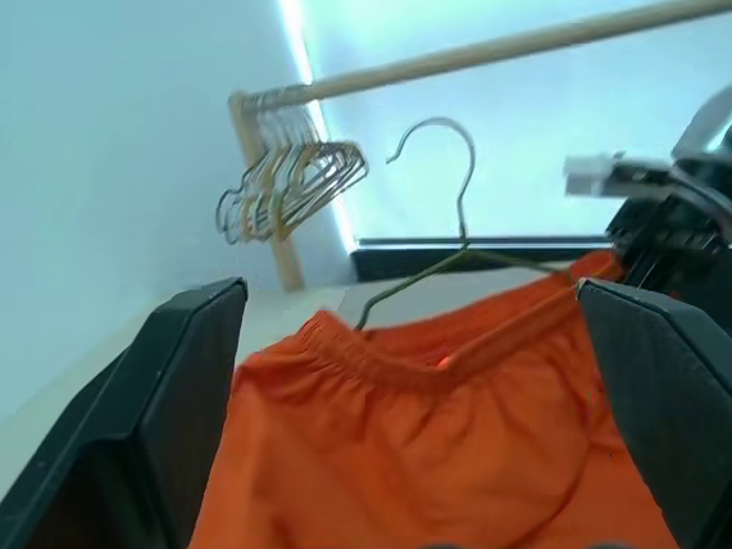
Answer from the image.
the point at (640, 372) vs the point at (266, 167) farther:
The point at (266, 167)
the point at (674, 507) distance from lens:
8 centimetres
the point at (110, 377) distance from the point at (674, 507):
8 centimetres
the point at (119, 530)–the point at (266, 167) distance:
81 centimetres
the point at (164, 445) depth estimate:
7 centimetres
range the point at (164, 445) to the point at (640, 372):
7 centimetres
